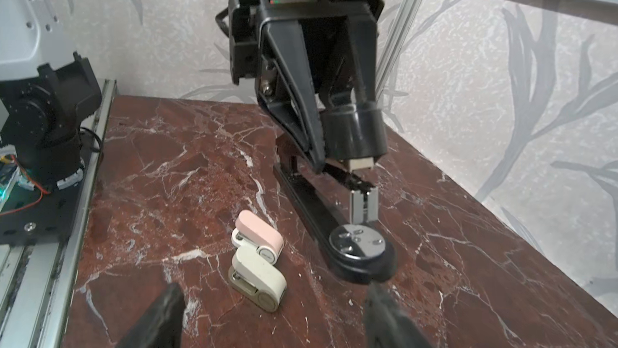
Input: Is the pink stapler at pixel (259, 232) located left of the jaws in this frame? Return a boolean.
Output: True
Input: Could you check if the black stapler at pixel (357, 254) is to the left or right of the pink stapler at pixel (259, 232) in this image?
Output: right
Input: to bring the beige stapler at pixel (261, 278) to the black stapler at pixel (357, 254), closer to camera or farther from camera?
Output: closer
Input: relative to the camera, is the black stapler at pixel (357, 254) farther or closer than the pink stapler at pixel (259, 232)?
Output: closer
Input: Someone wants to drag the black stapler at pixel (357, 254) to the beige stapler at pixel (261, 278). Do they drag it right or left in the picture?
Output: left
